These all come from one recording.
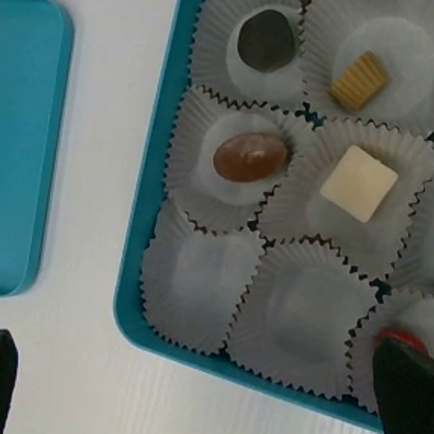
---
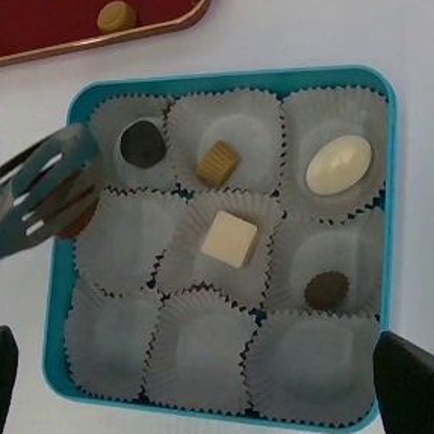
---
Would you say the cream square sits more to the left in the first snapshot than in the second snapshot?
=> no
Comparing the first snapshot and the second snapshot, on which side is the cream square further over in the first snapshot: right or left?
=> right
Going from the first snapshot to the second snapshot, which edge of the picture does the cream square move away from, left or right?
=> right
